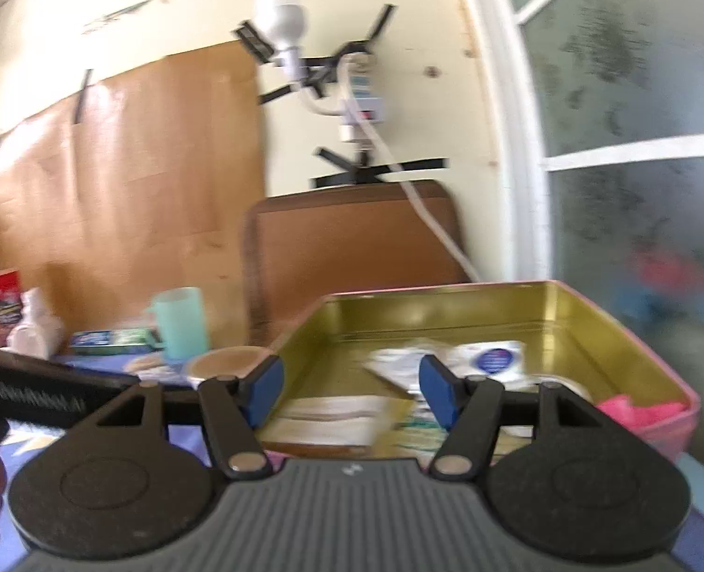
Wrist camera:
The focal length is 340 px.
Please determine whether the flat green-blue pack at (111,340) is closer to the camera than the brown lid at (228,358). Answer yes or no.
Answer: no
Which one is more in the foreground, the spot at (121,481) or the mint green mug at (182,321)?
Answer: spot at (121,481)
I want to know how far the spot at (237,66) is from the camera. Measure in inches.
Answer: 20.0
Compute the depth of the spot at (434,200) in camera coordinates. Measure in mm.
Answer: 555
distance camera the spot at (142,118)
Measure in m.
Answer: 0.508
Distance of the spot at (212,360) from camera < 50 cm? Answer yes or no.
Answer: yes
